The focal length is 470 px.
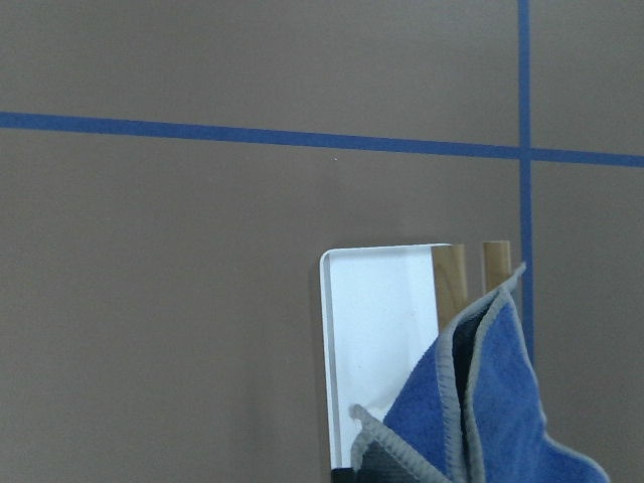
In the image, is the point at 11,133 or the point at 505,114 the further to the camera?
the point at 505,114

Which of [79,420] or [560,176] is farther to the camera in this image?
[560,176]

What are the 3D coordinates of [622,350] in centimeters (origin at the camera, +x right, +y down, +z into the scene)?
(25.5, 9.1, 39.6)

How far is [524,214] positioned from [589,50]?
0.153 m

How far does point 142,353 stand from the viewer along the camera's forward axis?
0.314m

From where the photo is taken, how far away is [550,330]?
0.381m

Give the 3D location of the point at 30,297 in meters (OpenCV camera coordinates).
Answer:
(-0.187, 0.034, 0.299)

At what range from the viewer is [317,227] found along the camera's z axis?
340 millimetres

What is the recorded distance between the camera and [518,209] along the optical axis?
37.6cm

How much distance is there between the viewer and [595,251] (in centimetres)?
39.2

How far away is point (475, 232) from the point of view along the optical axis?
1.205 ft

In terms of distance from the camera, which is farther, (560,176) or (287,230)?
(560,176)

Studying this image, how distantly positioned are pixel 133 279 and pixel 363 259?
0.526ft

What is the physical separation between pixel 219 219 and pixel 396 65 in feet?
0.579

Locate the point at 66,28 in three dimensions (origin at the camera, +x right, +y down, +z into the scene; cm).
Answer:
(-16.7, -14.1, 30.4)

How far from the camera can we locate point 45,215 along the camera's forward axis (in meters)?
0.301

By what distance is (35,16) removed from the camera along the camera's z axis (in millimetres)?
300

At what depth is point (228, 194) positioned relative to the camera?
32.6cm

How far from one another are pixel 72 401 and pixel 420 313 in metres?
0.247

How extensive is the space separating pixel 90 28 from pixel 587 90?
385 millimetres

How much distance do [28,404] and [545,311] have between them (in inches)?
15.04
